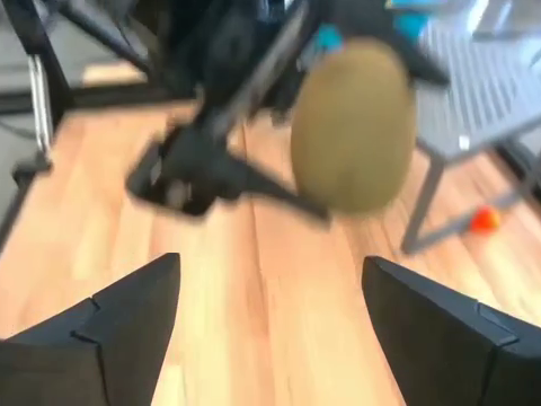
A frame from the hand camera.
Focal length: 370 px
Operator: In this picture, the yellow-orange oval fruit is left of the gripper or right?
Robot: Going by the photo, right.
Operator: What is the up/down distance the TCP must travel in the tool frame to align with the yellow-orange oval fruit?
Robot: You need 3.7cm up.
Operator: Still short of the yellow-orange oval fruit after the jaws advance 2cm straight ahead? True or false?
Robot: true
